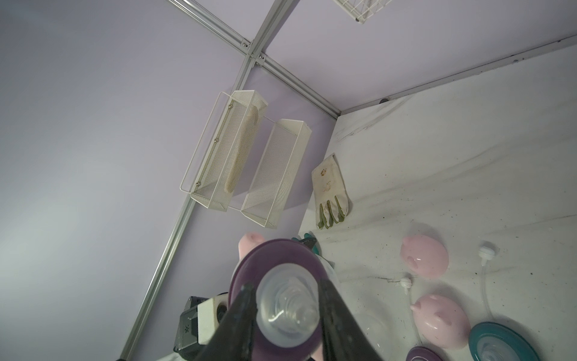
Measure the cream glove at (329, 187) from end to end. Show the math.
Actual size ≈ 23.5 cm
Endpoints: (327, 157), (333, 223)
Size in the image = √((333 - 327)² + (223 - 157)²) = 66 px
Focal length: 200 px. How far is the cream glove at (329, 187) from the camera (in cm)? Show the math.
Distance = focal length · actual size / size in the image = 200 · 23.5 / 66 = 71.2 cm
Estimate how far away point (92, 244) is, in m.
0.554
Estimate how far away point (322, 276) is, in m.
0.122
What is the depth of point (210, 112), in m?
0.647
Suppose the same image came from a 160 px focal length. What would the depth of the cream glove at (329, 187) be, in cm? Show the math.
Distance = focal length · actual size / size in the image = 160 · 23.5 / 66 = 57.0 cm
